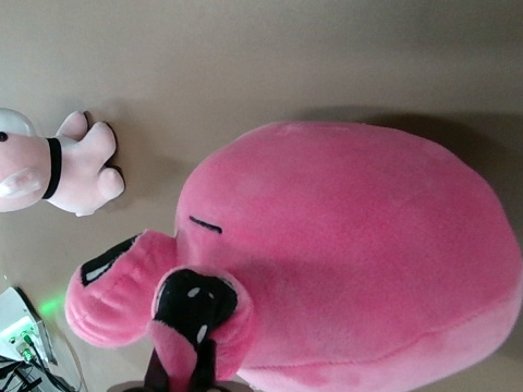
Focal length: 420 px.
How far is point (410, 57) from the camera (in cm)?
24.4
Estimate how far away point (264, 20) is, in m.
0.302
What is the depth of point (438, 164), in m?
0.182
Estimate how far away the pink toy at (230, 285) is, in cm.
17.5
